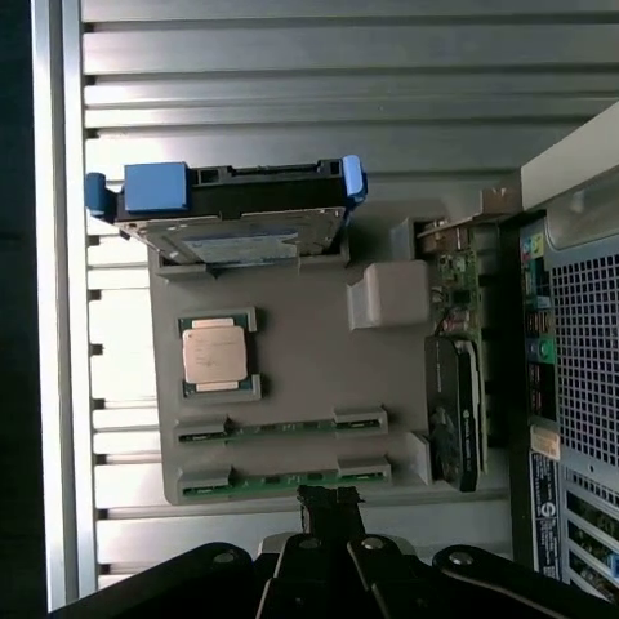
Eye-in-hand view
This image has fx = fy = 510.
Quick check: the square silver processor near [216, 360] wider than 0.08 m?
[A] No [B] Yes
A
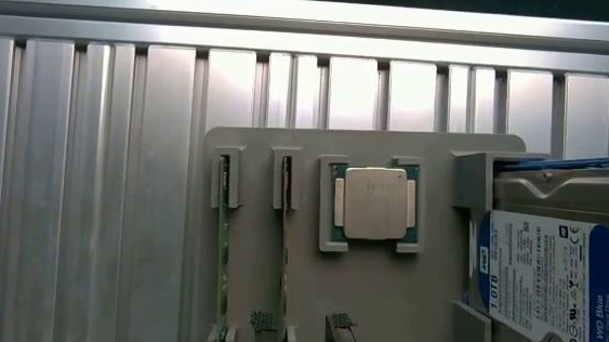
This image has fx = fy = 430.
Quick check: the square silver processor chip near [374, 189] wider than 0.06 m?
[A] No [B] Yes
A
